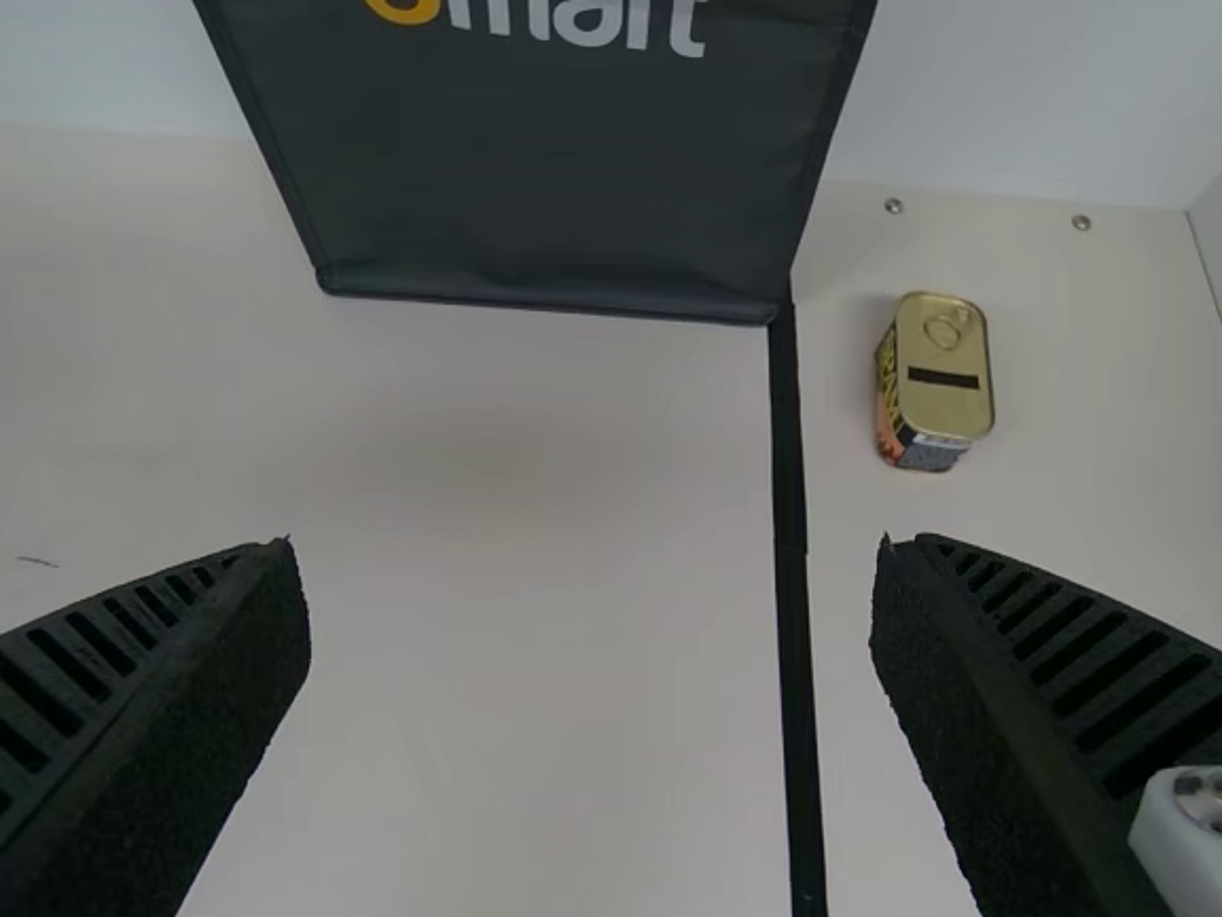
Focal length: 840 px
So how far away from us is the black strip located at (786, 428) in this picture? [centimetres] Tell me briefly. Close to 51.0 centimetres.
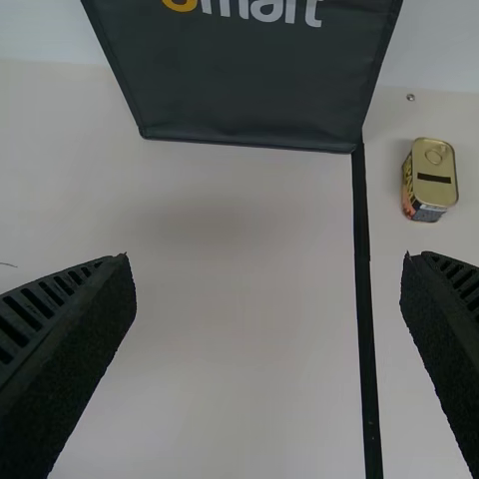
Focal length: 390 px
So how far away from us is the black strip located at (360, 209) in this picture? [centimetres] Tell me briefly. Close to 50.5 centimetres.
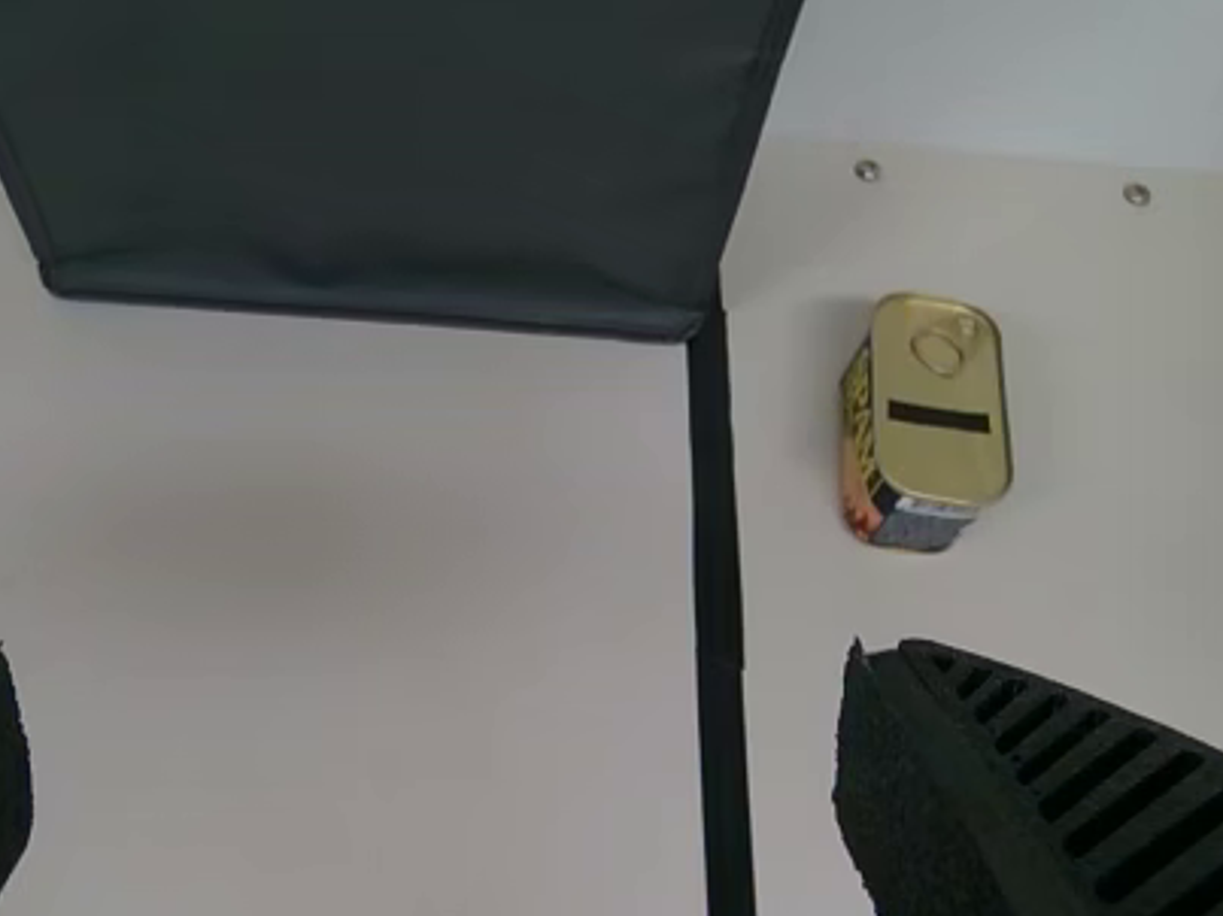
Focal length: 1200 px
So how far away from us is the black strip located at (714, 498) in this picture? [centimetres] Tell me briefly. Close to 50.8 centimetres.
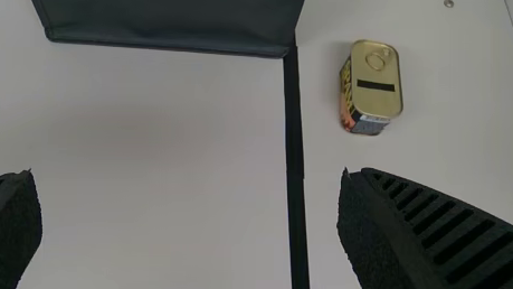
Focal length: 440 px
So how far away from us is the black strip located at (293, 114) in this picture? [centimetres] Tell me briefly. Close to 50.9 centimetres.
